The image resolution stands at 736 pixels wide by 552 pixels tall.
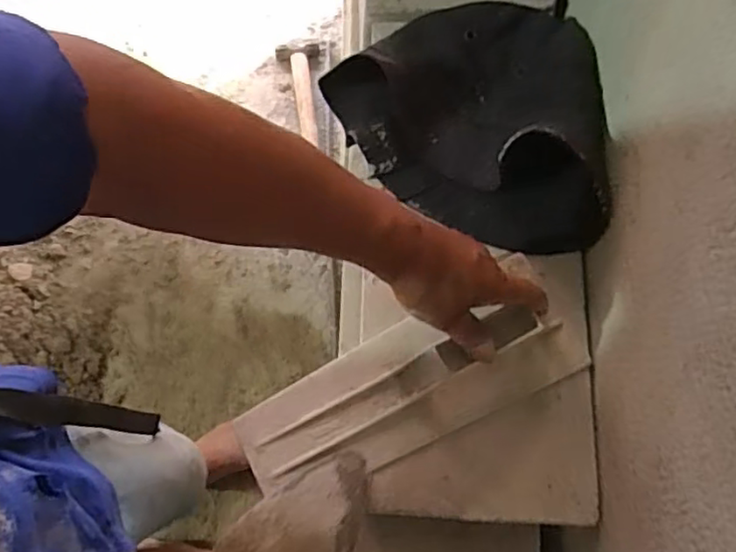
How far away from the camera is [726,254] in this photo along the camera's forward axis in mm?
366

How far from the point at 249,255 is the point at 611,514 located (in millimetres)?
901

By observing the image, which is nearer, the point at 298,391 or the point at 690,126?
the point at 690,126

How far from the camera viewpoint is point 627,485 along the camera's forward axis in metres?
0.480

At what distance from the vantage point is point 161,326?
1237 millimetres

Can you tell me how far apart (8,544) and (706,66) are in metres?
0.513

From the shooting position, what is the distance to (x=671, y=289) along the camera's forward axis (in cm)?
42.4

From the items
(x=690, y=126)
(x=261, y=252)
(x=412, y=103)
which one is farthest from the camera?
(x=261, y=252)

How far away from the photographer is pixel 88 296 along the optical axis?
4.120ft

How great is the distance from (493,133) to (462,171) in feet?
0.150

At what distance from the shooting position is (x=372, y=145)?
594mm

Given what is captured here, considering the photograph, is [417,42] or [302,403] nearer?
[302,403]

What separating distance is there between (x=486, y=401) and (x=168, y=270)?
0.879 metres

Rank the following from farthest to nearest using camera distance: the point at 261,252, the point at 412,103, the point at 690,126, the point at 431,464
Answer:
the point at 261,252 → the point at 412,103 → the point at 431,464 → the point at 690,126

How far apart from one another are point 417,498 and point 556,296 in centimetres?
21.4

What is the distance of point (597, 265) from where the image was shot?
55.5cm

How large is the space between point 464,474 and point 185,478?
358mm

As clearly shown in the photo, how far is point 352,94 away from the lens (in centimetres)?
59.8

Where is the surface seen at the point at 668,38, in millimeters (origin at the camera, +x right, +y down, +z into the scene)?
(211, -167, 452)

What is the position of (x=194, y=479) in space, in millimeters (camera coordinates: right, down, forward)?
(-212, 249, 753)

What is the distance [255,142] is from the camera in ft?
1.092

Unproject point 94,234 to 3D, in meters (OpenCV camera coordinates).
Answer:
(-0.569, -0.085, 1.269)
